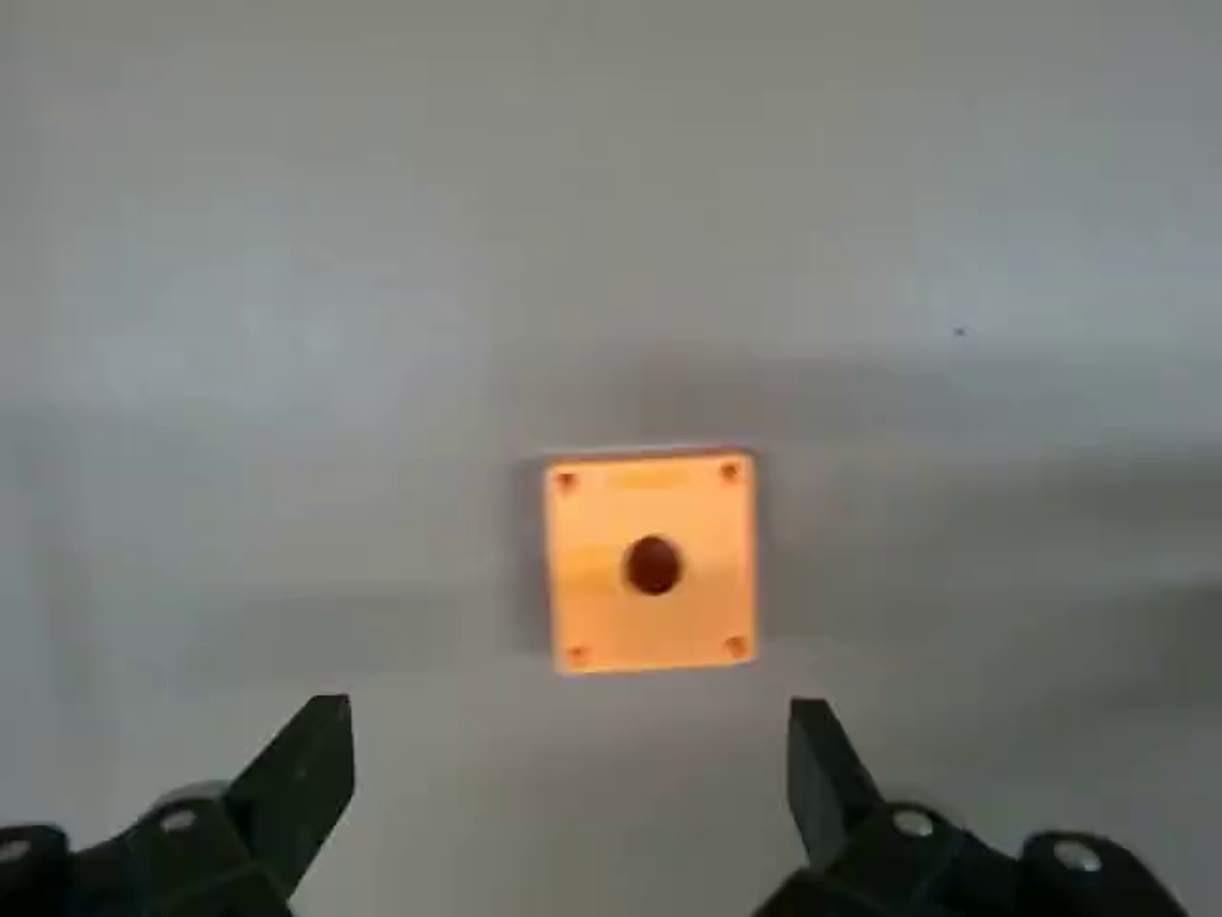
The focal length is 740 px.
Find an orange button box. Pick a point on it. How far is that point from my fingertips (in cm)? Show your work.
Where the fingertips would meet: at (575, 709), depth ≈ 15.6 cm
Orange button box: at (650, 564), depth ≈ 26.5 cm
Forward = object depth − fingertip depth = 26.5 − 15.6 = 10.9 cm
Right of the fingertips ≈ 2.1 cm
Down from the fingertips ≈ -1.7 cm
Straight-line distance = √(forward² + right² + down²) = √(10.9² + 2.1² + (-1.7)²) = 11.2 cm
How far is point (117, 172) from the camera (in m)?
0.266
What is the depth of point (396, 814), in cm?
30.2
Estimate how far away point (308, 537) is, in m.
0.286
